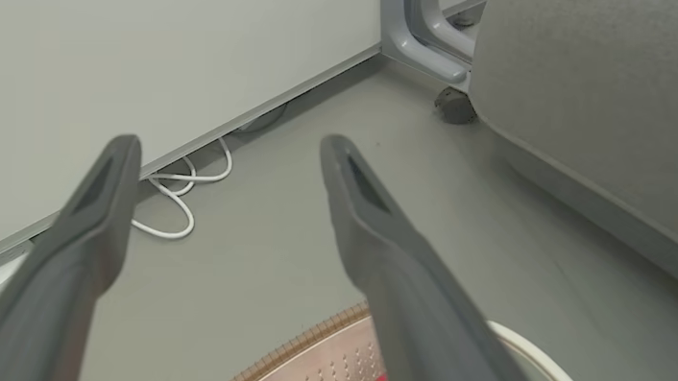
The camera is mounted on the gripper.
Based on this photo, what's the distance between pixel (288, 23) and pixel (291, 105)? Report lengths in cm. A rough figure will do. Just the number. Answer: 20
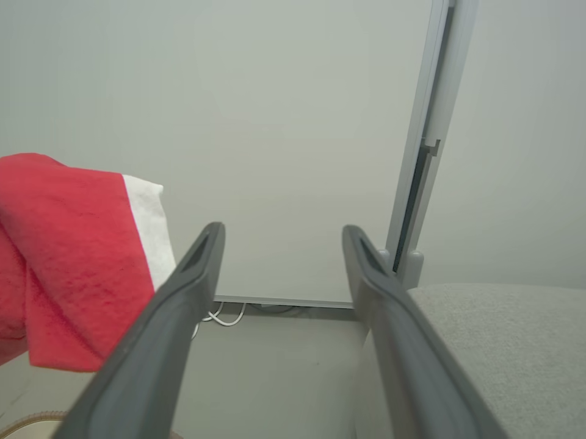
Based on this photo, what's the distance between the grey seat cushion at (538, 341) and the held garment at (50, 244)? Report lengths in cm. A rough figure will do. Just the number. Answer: 43
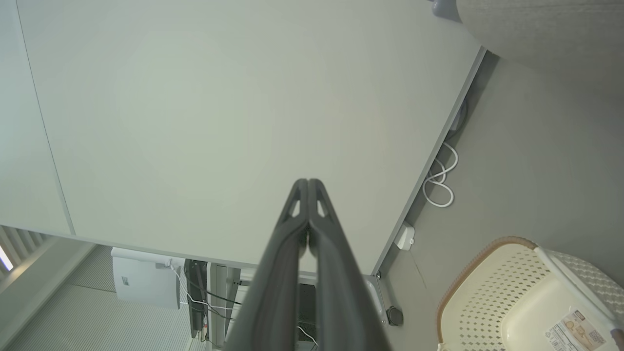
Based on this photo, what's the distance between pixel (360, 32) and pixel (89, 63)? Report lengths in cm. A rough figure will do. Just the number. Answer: 68
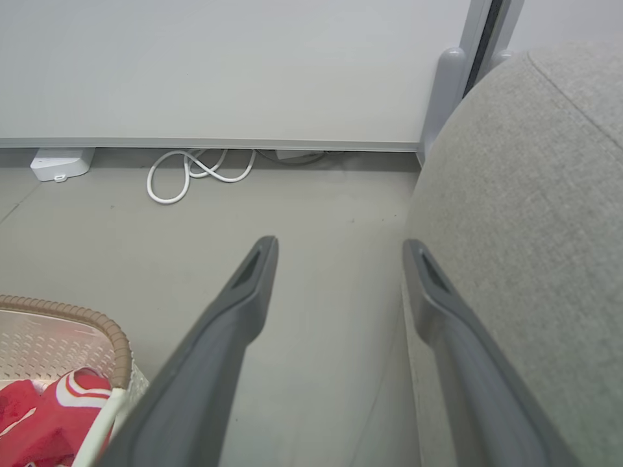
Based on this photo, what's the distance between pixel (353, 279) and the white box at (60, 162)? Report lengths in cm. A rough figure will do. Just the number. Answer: 60
